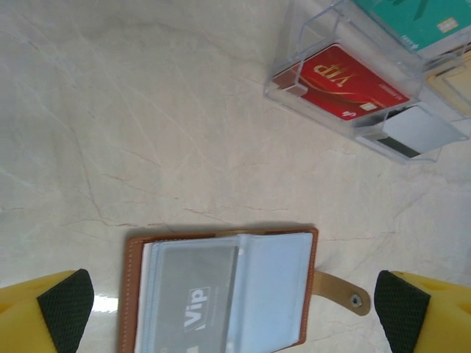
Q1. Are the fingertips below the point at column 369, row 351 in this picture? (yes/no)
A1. No.

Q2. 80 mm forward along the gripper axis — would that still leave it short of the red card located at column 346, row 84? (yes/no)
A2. yes

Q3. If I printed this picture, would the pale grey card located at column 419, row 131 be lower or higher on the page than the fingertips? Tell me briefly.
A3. In the picture, the pale grey card located at column 419, row 131 appears higher than the fingertips.

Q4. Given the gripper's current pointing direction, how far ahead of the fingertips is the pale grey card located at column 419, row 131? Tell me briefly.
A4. 173 mm from the fingertips.

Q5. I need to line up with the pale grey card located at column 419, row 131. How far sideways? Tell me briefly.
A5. Looks like 164 mm to the right.

